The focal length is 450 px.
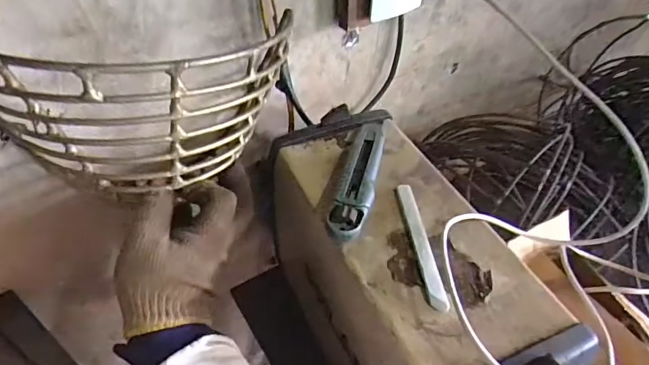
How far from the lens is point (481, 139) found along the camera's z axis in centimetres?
61.1

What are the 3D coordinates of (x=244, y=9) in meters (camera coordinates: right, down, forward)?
(-0.075, -0.161, 0.417)

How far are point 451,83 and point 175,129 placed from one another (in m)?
0.452

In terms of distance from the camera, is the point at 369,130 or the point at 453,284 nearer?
the point at 453,284

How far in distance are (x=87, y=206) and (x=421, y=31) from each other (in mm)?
432

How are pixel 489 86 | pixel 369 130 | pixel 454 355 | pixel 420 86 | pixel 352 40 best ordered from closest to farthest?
pixel 454 355
pixel 369 130
pixel 352 40
pixel 420 86
pixel 489 86

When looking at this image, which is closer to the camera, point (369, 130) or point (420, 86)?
point (369, 130)

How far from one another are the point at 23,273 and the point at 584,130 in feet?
2.530

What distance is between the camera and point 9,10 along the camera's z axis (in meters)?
0.327

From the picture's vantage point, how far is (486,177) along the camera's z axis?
58.7cm

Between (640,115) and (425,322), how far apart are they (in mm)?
635

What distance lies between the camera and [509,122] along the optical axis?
0.603 m

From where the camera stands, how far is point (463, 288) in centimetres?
33.4

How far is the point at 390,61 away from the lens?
54.7cm

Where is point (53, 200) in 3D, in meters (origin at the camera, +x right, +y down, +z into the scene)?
(-0.270, 0.018, 0.447)

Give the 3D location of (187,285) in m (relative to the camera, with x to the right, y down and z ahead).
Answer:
(-0.106, 0.080, 0.348)

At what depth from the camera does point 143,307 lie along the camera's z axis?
0.340 m

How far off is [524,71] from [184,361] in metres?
0.652

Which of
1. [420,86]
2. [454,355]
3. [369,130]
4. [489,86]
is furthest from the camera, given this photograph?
[489,86]

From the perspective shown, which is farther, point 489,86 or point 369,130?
point 489,86

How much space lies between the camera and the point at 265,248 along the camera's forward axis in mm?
659

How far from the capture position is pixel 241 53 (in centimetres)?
30.9

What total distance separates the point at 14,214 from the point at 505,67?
667mm
